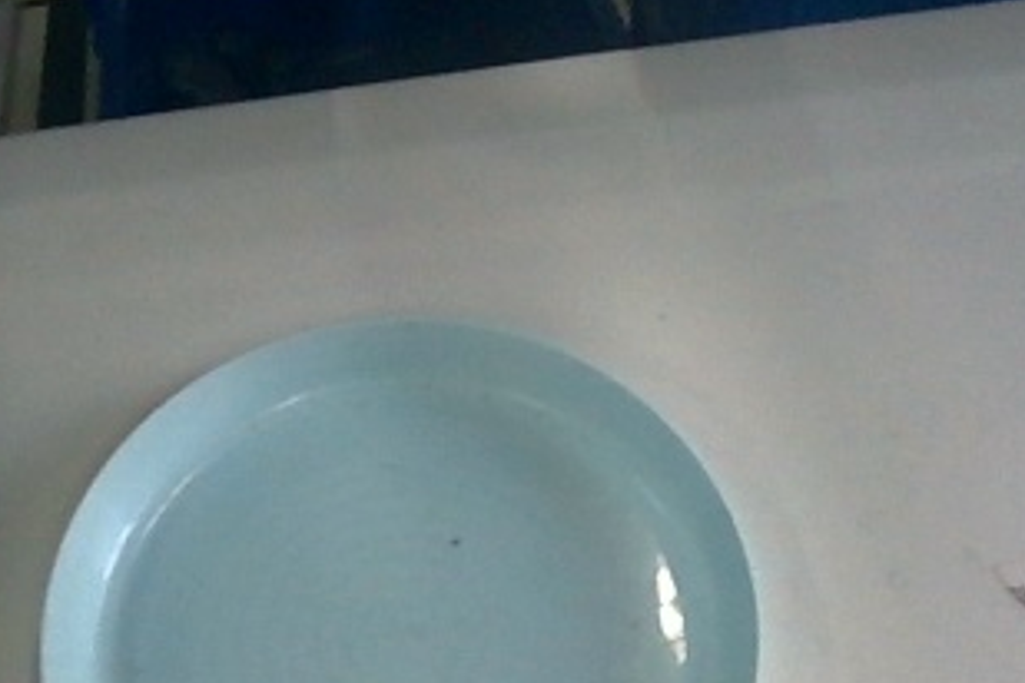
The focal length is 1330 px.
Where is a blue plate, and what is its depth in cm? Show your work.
Position in the image: (412, 561)
Edges: (45, 642), (743, 557)
Span in pixels = sqrt((743 - 45)**2 + (642 - 557)**2) = 703 px
Physical span ~ 18.3 cm
Distance from the camera = focal length * physical span / span in pixels = 1330 * 18.3 / 703 = 34.6 cm
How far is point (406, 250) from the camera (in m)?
0.427
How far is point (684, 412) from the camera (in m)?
0.391
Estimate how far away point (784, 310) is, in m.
0.411
